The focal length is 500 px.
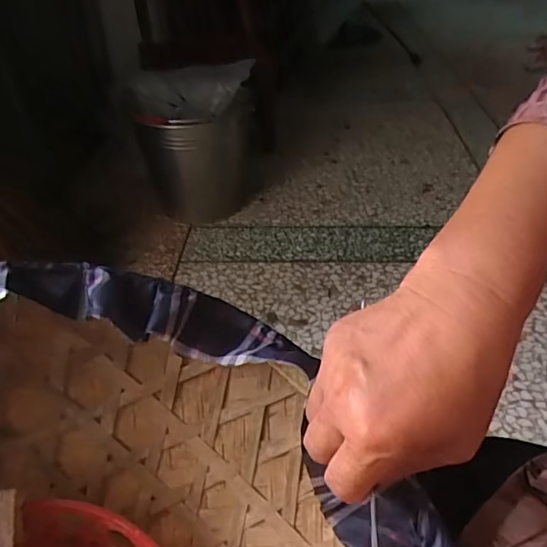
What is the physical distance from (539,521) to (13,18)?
1716mm

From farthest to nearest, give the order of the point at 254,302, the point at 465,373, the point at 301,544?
the point at 254,302
the point at 301,544
the point at 465,373

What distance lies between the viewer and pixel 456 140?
64.77 inches

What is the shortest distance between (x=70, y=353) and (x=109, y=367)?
0.027 meters

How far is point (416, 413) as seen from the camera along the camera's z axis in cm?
21.5

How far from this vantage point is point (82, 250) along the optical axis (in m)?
1.061

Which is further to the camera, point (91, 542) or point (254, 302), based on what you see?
point (254, 302)

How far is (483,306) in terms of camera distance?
224 millimetres

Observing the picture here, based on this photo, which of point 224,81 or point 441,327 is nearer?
point 441,327

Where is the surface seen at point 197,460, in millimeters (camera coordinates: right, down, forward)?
(-50, 122, 325)

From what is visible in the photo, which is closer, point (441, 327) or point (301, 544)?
point (441, 327)

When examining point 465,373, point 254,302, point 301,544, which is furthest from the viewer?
point 254,302

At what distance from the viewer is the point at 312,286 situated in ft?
3.579

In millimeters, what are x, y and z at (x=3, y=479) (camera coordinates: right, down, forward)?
(-168, 128, 311)

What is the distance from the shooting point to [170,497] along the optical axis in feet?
1.063

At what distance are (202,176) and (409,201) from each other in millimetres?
568

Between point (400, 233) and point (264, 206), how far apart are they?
363 mm

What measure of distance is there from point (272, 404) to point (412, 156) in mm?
1410

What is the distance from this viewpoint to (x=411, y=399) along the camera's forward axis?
0.711 ft

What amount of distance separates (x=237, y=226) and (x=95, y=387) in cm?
95.5

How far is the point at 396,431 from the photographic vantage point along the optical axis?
21.4cm

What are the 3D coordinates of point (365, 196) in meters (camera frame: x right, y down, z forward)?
(0.258, -0.216, 1.397)

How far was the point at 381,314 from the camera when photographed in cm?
24.8
